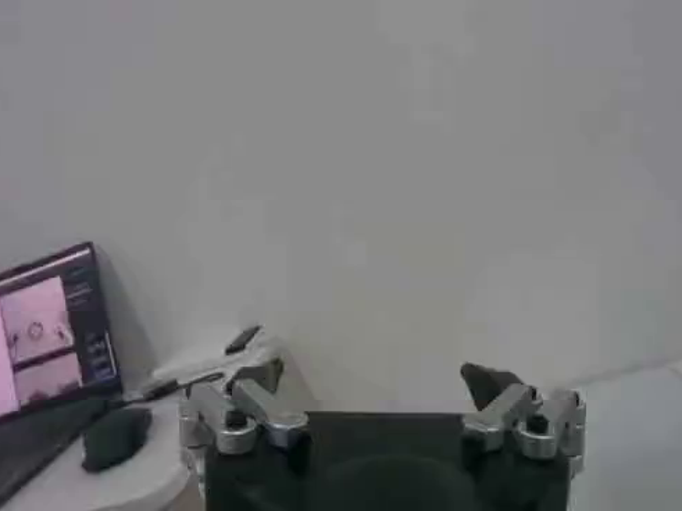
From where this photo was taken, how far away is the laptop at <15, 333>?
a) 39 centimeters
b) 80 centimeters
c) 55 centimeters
b) 80 centimeters
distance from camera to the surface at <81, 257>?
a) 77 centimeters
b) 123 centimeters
a) 77 centimeters
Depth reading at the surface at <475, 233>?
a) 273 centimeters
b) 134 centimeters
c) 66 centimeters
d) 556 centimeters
c) 66 centimeters
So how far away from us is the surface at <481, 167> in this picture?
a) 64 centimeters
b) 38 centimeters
a) 64 centimeters
